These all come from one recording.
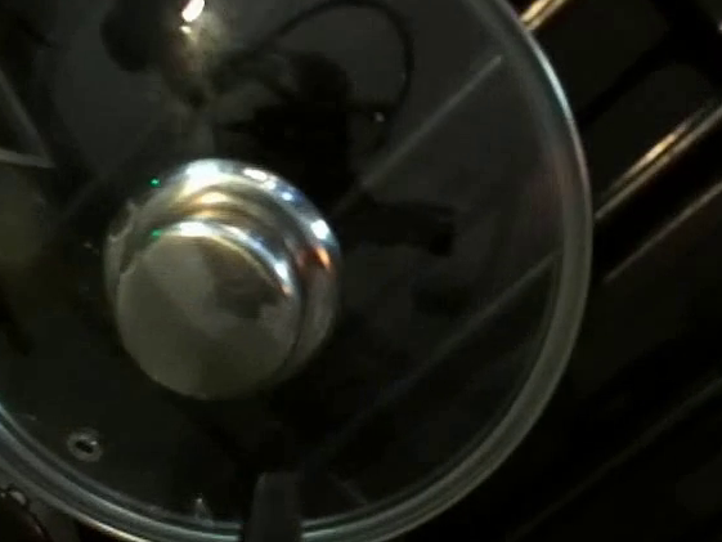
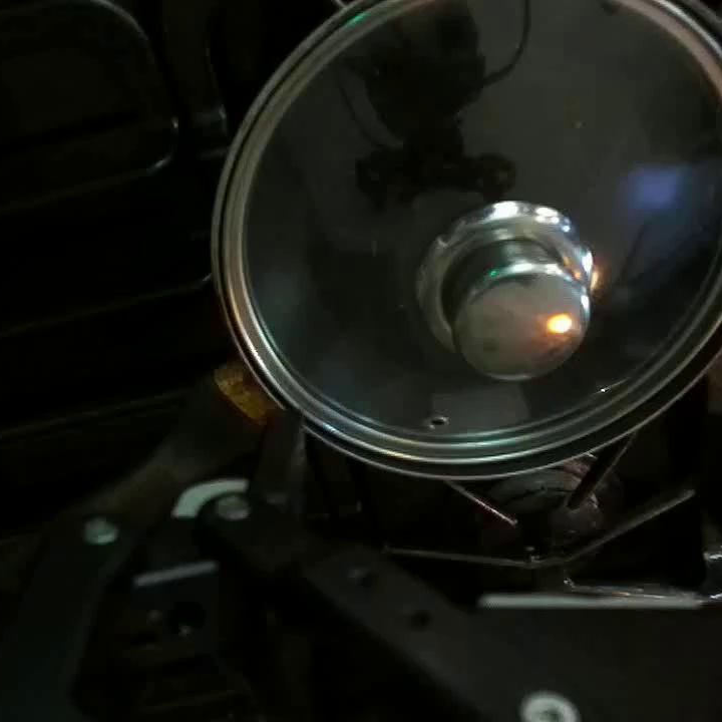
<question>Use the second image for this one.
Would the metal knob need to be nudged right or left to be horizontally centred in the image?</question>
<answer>left</answer>
